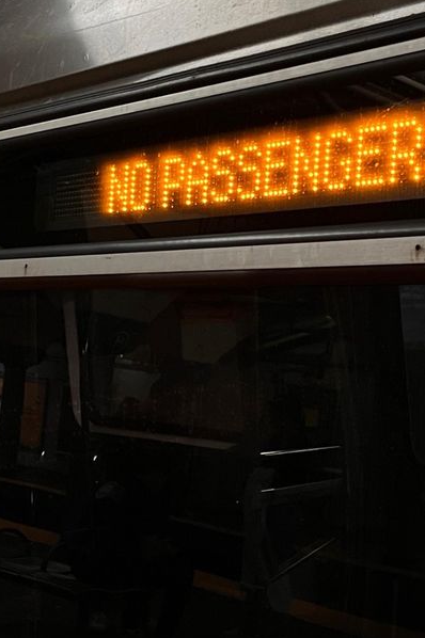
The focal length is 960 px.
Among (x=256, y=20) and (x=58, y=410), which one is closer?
(x=256, y=20)

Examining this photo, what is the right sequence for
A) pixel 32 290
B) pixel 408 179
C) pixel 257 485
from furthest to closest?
pixel 32 290 > pixel 257 485 > pixel 408 179

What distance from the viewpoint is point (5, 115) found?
2.19 meters

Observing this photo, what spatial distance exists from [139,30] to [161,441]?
2.76ft

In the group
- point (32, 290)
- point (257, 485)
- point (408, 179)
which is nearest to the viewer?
point (408, 179)

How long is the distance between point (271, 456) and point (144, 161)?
63cm

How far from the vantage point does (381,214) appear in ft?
5.02

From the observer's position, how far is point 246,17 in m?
1.75

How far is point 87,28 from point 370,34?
0.76 m

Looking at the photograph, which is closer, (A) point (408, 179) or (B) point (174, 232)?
(A) point (408, 179)

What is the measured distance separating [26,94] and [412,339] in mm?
1063

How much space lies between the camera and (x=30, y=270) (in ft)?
6.71

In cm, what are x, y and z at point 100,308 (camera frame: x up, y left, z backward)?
(2, 24, -207)

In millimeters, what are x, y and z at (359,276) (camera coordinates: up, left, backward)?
(68, -235, -1531)

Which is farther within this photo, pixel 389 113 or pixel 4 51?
pixel 4 51

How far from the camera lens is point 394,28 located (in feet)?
4.96

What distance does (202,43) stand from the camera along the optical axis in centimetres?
181

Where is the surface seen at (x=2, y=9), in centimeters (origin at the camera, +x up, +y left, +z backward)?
(75, 51, -232)

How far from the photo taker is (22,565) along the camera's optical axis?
2231mm

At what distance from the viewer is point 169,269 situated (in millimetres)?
1791

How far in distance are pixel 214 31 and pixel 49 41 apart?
518mm

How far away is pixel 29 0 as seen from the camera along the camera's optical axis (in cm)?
225

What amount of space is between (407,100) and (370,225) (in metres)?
0.21
